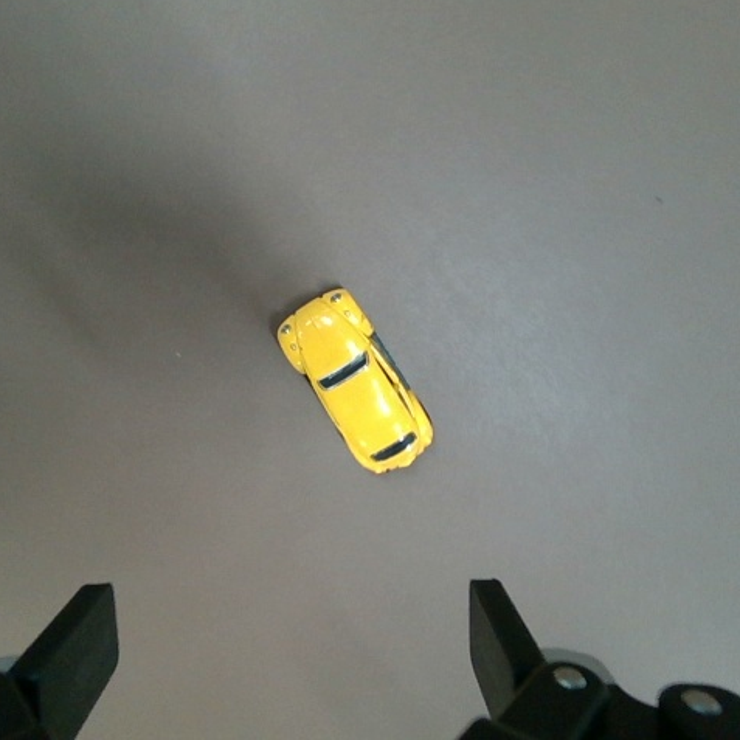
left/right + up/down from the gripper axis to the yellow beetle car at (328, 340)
9 millimeters to the right, 59 millimeters up.
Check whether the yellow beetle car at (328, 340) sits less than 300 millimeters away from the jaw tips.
Yep.
